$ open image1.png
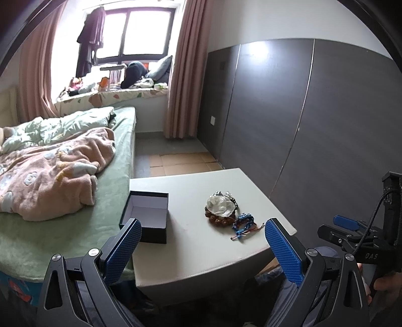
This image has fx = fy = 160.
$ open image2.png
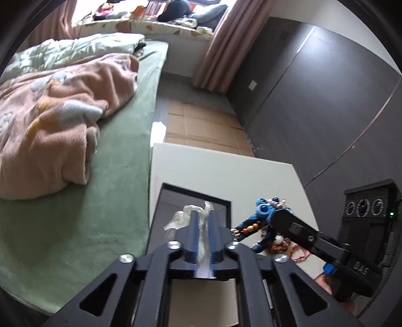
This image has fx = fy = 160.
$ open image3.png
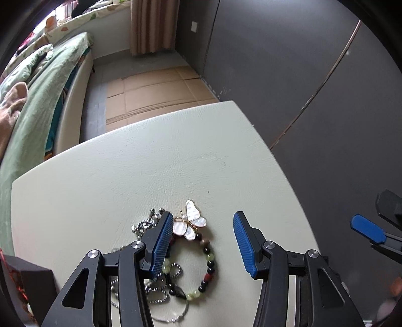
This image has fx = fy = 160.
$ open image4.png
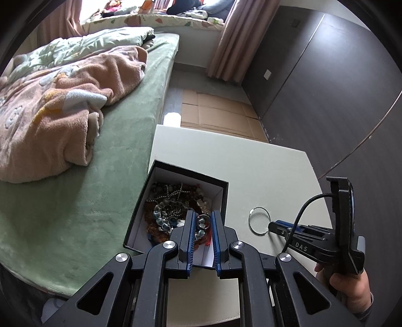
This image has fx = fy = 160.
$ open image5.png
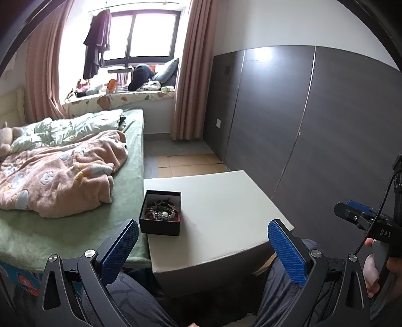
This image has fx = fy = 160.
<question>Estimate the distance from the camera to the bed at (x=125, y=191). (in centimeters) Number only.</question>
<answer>49.6</answer>
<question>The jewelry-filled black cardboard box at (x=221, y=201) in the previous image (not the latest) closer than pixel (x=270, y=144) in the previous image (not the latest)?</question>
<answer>yes</answer>
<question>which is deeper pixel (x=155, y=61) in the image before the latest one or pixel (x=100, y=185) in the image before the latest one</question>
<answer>pixel (x=155, y=61) in the image before the latest one</answer>
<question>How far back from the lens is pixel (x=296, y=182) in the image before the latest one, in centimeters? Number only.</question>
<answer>33.0</answer>
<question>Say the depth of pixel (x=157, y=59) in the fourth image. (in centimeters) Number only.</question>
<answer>51.6</answer>
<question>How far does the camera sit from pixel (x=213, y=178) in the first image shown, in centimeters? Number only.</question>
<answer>56.5</answer>
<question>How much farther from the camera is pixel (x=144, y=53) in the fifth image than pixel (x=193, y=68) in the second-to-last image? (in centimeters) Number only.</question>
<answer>53.1</answer>
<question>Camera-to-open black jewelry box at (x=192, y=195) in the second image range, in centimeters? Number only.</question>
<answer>21.3</answer>
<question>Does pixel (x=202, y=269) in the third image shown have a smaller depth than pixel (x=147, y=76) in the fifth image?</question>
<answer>yes</answer>
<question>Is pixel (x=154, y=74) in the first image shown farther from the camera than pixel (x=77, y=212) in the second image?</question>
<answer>yes</answer>
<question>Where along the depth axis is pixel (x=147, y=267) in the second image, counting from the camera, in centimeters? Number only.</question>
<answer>6.3</answer>
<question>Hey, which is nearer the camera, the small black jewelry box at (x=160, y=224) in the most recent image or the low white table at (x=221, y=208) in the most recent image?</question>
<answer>small black jewelry box</answer>
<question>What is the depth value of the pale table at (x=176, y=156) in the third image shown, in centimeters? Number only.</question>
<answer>17.7</answer>
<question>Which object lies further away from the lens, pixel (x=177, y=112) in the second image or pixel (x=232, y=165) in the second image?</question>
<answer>pixel (x=177, y=112) in the second image</answer>
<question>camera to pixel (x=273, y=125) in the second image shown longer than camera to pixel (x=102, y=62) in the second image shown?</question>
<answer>yes</answer>
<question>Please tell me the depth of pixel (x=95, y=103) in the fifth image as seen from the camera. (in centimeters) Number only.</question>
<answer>139.5</answer>
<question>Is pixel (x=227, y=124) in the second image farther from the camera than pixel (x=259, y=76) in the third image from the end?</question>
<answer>yes</answer>
